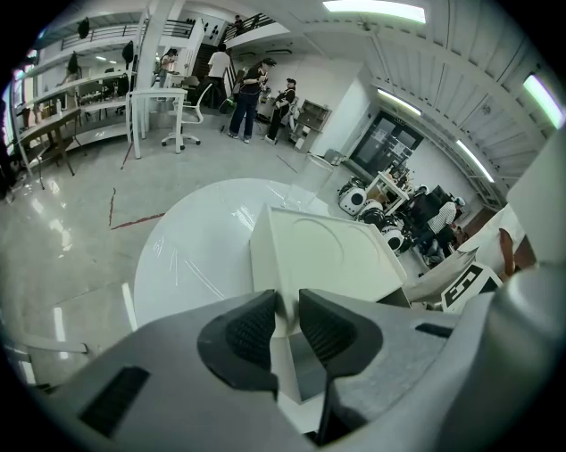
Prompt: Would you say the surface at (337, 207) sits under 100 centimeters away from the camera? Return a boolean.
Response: False

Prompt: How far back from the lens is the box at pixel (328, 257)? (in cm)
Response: 14.6 centimeters

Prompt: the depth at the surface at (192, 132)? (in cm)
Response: 185.6 centimeters

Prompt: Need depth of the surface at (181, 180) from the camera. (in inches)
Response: 44.8 inches

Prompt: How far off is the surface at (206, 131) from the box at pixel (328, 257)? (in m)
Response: 3.070 meters

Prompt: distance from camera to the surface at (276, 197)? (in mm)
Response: 338 millimeters

